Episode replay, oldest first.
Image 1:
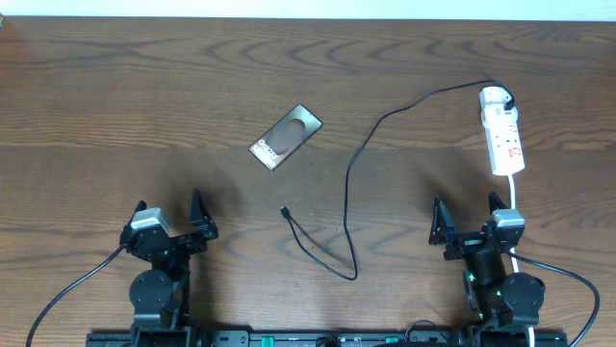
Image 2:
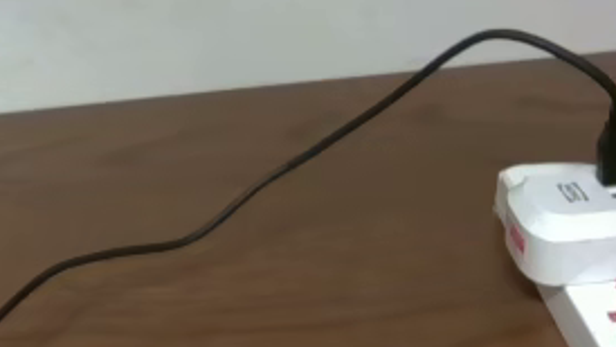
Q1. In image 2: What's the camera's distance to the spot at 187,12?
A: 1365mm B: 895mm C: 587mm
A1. C: 587mm

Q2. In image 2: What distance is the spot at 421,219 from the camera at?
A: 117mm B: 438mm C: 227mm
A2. B: 438mm

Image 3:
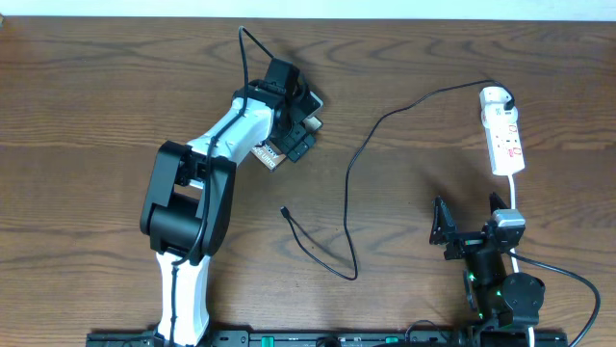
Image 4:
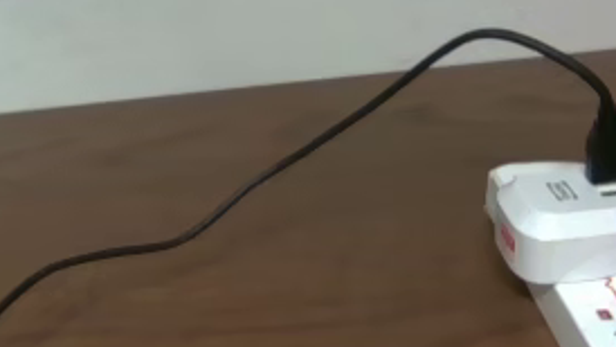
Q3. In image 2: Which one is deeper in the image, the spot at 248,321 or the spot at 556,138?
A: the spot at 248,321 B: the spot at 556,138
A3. B: the spot at 556,138

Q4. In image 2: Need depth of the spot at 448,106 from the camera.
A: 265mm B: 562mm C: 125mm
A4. B: 562mm

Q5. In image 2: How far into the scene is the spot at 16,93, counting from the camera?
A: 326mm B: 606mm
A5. B: 606mm

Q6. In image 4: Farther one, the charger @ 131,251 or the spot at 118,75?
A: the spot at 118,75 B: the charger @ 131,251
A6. A: the spot at 118,75

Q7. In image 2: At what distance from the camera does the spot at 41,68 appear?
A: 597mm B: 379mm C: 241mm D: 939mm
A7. A: 597mm

